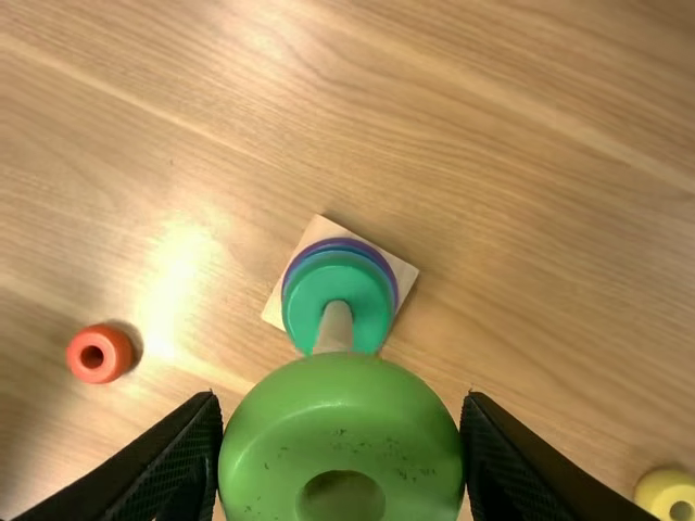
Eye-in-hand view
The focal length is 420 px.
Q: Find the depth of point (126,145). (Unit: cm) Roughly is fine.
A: 31
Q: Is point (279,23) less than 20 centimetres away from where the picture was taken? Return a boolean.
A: false
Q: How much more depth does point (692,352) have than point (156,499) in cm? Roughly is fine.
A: 25
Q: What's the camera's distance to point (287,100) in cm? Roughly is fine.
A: 31
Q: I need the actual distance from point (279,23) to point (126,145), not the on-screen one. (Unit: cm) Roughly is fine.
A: 14
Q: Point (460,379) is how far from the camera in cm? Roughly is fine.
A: 32
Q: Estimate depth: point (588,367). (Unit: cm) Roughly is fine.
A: 32
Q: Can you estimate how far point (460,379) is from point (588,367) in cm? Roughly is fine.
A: 10
